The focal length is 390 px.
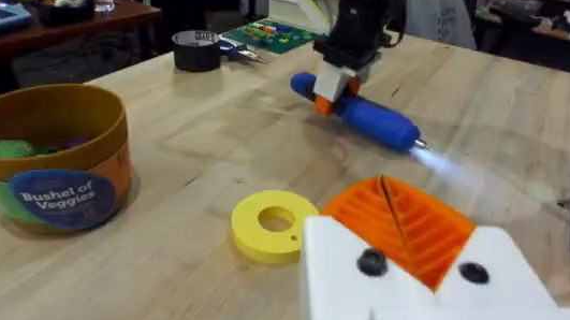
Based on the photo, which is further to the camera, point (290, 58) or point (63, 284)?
point (290, 58)

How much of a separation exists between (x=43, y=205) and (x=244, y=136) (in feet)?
0.86

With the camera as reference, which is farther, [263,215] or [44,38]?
[44,38]

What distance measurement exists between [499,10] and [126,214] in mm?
1677

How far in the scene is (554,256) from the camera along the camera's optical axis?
38.5cm

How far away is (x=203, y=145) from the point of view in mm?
519

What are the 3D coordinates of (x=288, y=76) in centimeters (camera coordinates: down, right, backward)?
(-15.2, 0.6, -71.7)

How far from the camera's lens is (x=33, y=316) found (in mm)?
309

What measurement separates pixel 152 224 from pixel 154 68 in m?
0.41

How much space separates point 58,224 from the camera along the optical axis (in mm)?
360

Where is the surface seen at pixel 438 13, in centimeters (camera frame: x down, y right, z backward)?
(-49.7, 52.1, -133.8)

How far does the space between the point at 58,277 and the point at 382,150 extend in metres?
0.39

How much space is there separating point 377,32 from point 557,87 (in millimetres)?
497

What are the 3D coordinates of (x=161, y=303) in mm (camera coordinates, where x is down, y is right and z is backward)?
(119, -102, -322)

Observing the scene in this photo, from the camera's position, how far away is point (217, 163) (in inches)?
19.12

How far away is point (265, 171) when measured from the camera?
0.48 meters

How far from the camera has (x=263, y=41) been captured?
34.29 inches

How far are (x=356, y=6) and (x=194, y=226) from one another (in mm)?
299

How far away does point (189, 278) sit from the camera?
1.127 ft

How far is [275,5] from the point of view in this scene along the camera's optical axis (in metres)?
1.04

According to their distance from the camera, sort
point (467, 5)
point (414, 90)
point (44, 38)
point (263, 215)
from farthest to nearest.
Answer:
point (467, 5), point (44, 38), point (414, 90), point (263, 215)

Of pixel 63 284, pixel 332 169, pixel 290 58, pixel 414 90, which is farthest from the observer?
pixel 290 58

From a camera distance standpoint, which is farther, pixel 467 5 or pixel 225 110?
pixel 467 5
